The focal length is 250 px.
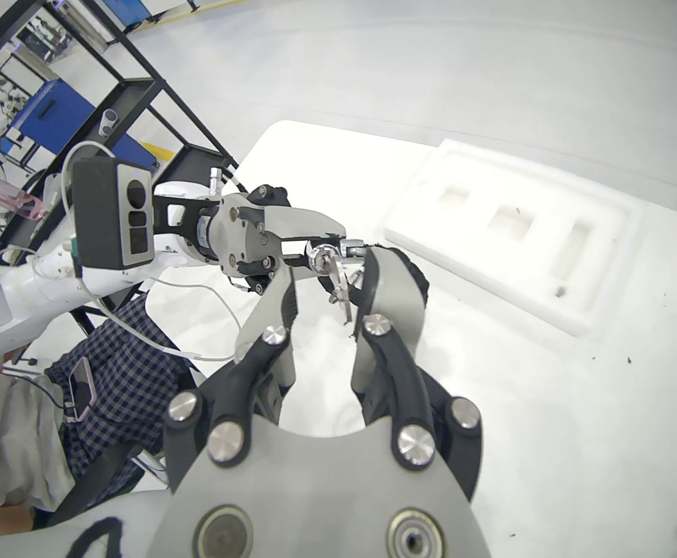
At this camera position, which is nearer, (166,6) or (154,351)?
(154,351)

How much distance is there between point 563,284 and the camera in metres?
0.305

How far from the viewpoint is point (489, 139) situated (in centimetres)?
112.8

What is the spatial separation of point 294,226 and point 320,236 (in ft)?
0.064

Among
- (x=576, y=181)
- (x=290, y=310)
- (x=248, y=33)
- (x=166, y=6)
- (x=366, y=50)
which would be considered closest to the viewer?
(x=290, y=310)

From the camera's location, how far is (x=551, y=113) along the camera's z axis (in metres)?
1.067

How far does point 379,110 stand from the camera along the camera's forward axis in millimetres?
1436

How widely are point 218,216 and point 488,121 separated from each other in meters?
1.460

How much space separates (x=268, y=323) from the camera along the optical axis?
94mm

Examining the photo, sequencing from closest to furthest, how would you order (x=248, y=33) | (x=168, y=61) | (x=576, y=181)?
(x=576, y=181), (x=248, y=33), (x=168, y=61)

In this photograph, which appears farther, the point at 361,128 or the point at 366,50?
the point at 366,50

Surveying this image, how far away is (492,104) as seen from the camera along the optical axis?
1.197m

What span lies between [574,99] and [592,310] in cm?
142.9

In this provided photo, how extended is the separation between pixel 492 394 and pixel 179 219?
422 millimetres

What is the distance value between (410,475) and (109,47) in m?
6.699

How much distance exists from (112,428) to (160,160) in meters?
2.183

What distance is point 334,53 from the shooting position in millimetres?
1850

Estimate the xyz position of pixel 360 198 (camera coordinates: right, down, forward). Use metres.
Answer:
(0.063, -0.140, 0.496)

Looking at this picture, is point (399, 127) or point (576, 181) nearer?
point (576, 181)

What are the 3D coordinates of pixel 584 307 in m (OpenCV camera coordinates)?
(0.319, 0.046, 0.288)

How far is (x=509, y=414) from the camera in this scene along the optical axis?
0.991ft

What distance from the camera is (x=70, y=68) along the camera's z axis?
12.741 feet

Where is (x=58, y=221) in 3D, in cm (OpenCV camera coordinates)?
(-81.7, -15.1, 72.0)
